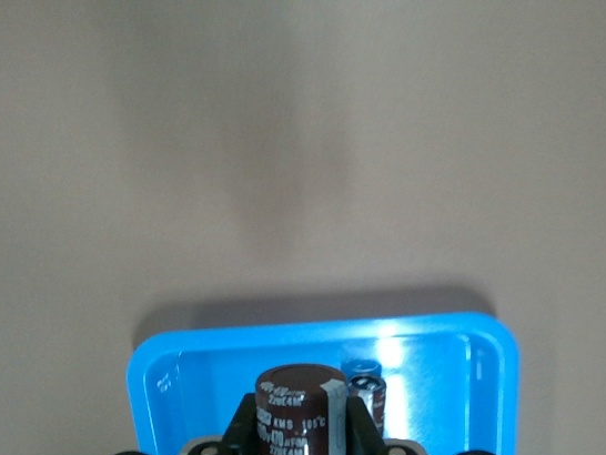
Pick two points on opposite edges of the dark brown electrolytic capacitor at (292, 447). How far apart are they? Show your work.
Physical span ≈ 2.7 cm
Opposite edges: (259, 447), (345, 447)
Apparent span = 345 − 259 = 86 px
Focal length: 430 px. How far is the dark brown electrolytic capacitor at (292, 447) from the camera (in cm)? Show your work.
Depth = focal length × physical span ÷ apparent span = 430 × 2.7 ÷ 86 = 13.5 cm
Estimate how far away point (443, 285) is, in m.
0.304
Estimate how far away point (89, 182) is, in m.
0.284
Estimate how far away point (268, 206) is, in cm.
28.9
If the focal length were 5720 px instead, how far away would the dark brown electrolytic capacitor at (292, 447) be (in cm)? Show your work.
Depth = focal length × physical span ÷ apparent span = 5720 × 2.7 ÷ 86 = 179.6 cm
